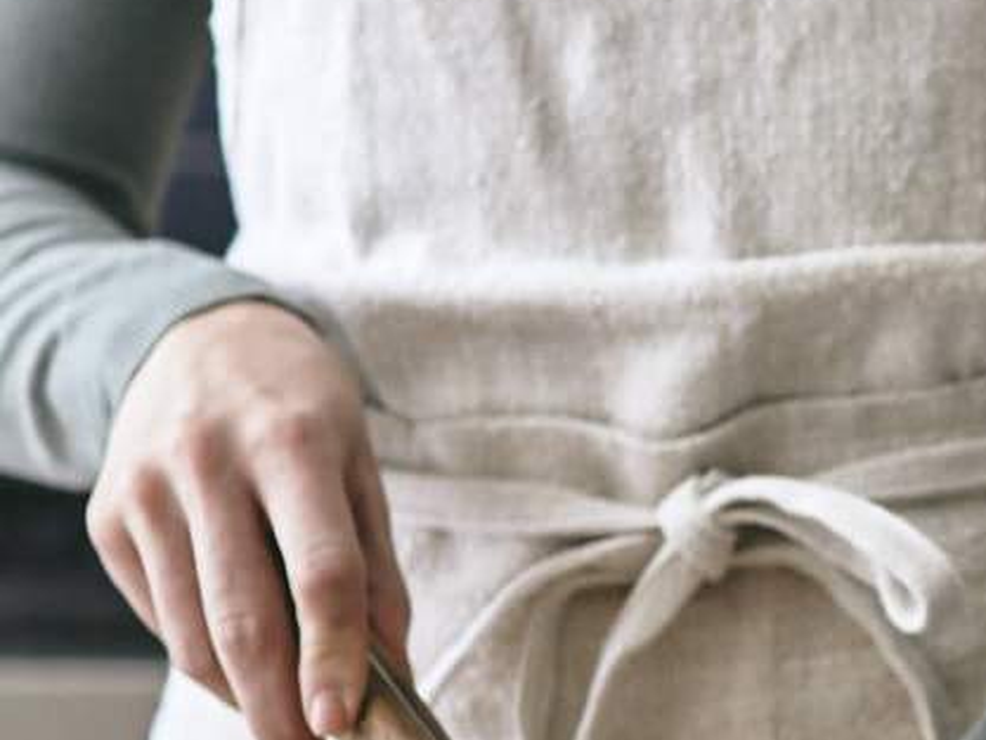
At what distance from the camera does the apron tie bow at column 656, row 599 appear? 1.77m
